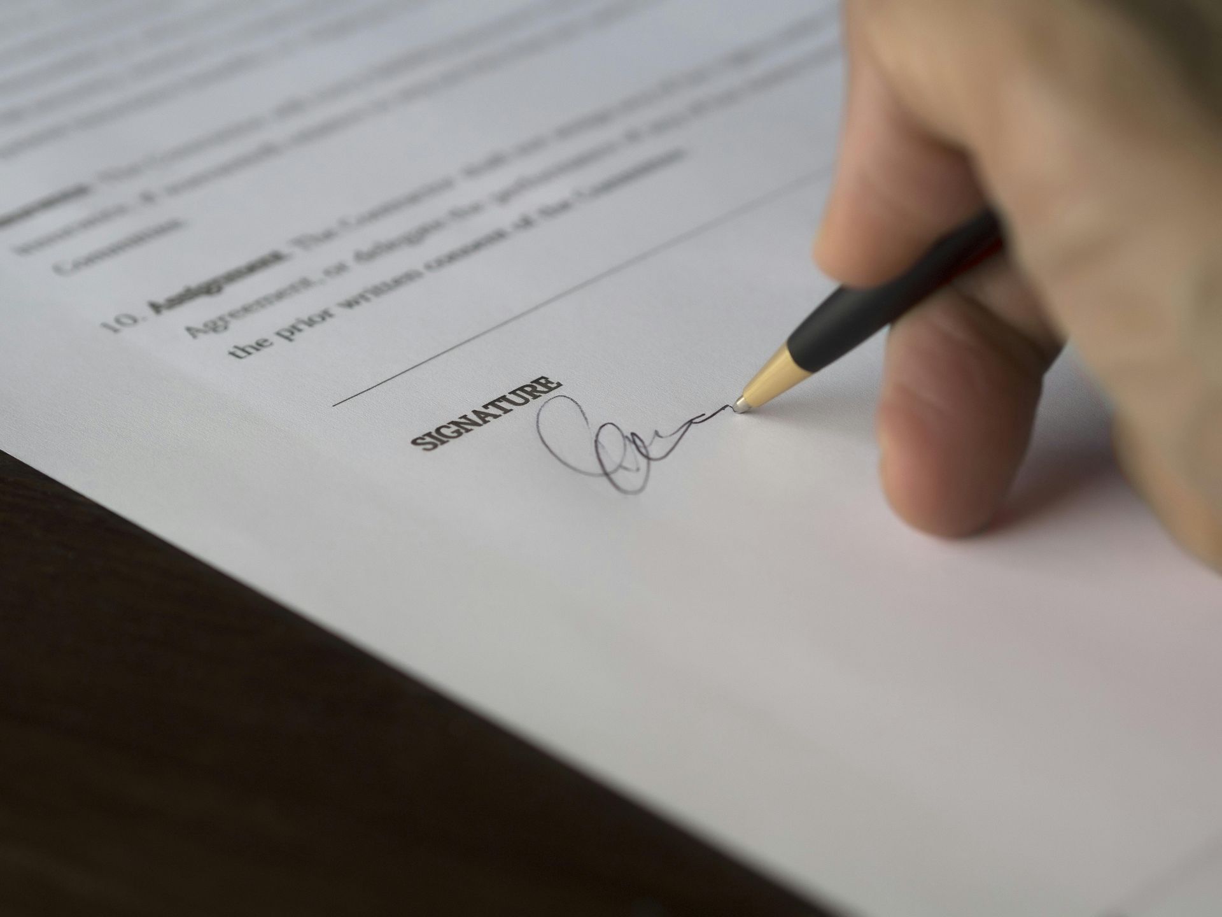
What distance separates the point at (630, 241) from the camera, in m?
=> 0.34m
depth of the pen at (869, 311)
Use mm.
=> 281mm
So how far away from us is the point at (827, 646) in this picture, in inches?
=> 10in
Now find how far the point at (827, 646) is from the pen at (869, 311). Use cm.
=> 6cm
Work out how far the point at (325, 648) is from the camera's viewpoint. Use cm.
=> 26cm
